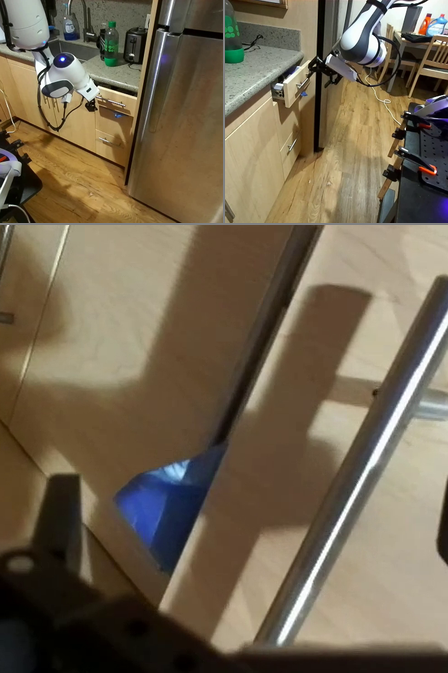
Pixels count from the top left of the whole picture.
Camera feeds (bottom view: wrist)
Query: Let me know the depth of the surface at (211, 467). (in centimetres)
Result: 32.1 cm
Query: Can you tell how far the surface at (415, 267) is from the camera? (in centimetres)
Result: 23.3 cm
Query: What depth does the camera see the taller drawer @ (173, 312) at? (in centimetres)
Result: 41.5 cm
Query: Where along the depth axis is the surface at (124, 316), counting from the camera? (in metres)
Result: 0.449 m
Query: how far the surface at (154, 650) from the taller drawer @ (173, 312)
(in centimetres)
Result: 34.7 cm
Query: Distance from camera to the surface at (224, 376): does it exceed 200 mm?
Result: Yes
